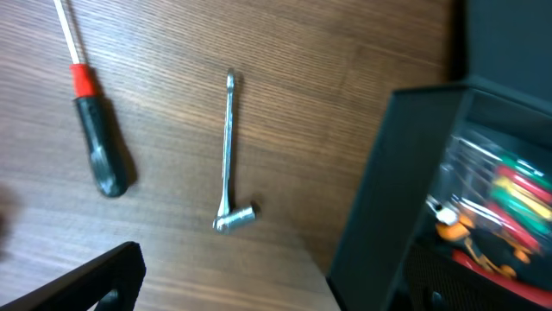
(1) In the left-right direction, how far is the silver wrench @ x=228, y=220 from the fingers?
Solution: Something like 4 cm left.
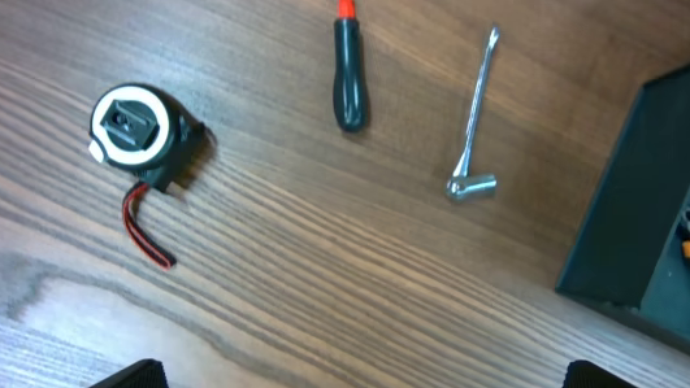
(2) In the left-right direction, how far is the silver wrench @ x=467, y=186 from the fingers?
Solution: Something like 7 cm right.
